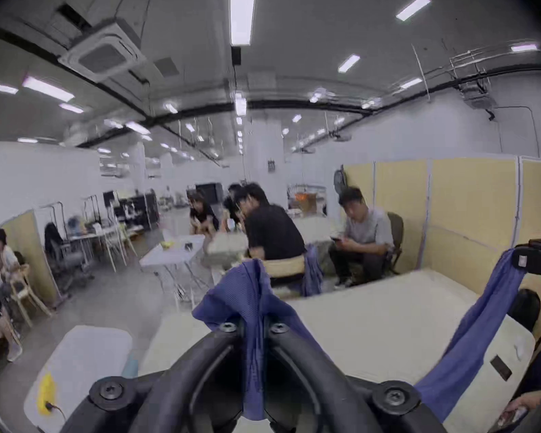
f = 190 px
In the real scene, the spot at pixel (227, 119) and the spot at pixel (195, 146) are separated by 1.7 meters, point to point.
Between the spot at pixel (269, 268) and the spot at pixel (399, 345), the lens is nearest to the spot at pixel (399, 345).
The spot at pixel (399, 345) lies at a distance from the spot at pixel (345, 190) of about 1.2 meters.
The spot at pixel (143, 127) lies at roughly 4.8 meters from the camera.
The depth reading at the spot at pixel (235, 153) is 7.4 meters.
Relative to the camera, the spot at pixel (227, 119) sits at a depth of 7.0 meters.
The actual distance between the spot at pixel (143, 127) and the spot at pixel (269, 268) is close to 6.3 meters.
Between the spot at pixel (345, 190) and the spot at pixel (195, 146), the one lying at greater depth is the spot at pixel (195, 146).
